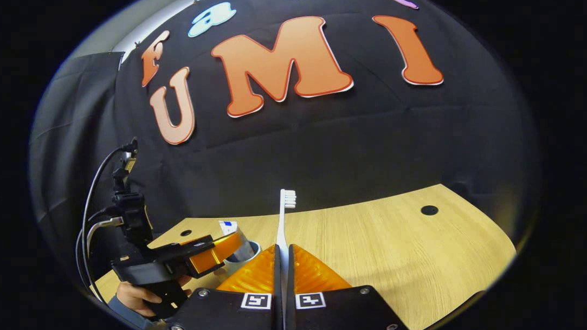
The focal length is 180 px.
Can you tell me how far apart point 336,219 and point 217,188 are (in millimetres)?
434

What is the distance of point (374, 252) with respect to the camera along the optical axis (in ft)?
0.929

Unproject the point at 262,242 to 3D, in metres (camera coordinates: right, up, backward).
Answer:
(-0.080, -0.234, -0.417)

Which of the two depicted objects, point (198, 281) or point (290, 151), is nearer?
point (198, 281)

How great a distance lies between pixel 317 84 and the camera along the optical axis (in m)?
0.396

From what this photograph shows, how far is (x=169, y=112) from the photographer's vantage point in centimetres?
53.0

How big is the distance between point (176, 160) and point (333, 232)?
64.2cm

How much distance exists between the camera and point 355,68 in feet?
1.167

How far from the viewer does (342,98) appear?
40.0 cm

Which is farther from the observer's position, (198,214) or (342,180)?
(198,214)

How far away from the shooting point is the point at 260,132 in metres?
0.486

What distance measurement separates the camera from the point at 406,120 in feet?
1.249

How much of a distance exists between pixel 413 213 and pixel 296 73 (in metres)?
0.514

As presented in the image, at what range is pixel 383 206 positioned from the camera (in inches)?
17.80

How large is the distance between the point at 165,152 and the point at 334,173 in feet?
2.218

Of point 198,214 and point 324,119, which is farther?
point 198,214

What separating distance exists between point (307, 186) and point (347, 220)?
0.167 meters

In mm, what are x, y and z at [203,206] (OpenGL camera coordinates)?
(-379, -199, -648)

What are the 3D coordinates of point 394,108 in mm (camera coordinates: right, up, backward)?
(264, 169, -377)

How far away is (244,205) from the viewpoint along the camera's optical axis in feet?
1.955

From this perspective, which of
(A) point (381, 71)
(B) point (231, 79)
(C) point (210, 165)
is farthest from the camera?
(C) point (210, 165)

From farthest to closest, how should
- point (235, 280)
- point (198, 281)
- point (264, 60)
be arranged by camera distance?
point (264, 60)
point (198, 281)
point (235, 280)

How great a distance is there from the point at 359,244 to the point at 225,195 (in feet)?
1.599
